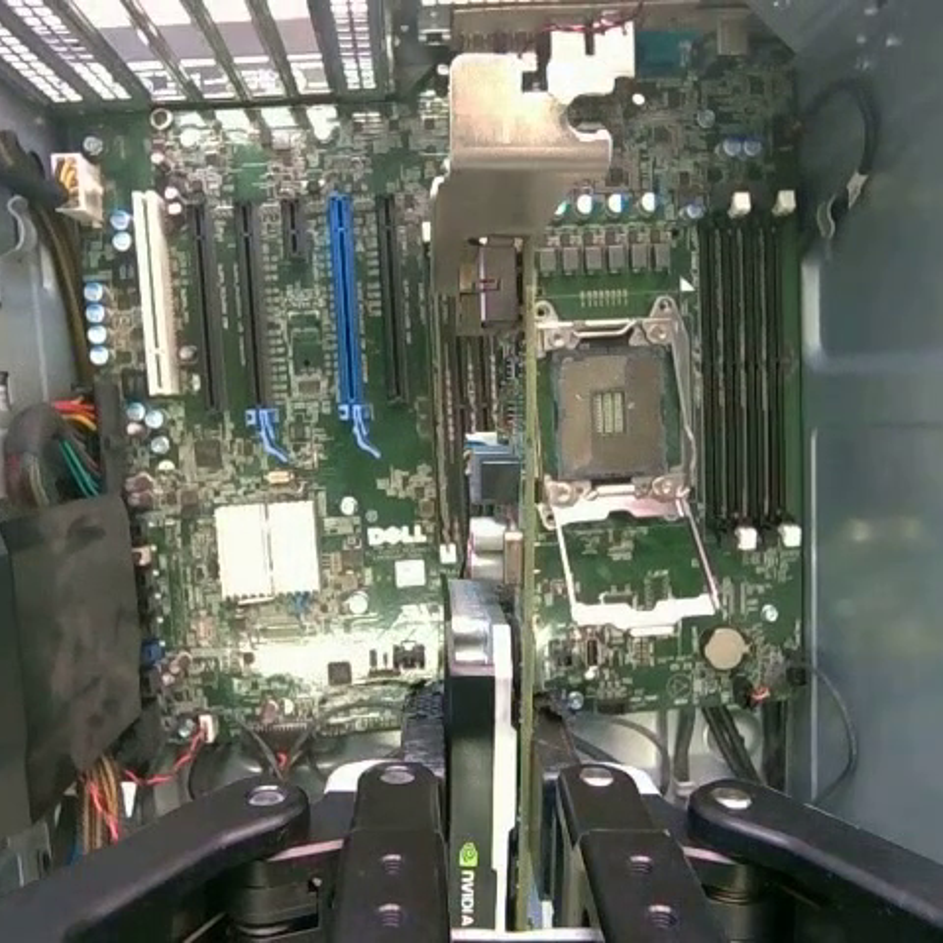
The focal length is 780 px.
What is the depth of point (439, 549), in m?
0.357
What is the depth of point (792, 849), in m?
0.089
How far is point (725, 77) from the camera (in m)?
0.343
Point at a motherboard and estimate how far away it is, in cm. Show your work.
Pixel: (327, 443)
Opposite edges: (121, 409), (797, 359)
Size in the image = sqrt((797 - 121)**2 + (409 - 359)**2) = 678 px
Actual size ~ 30.5 cm
Distance from the camera = focal length * actual size / size in the image = 780 * 30.5 / 678 = 35.1 cm
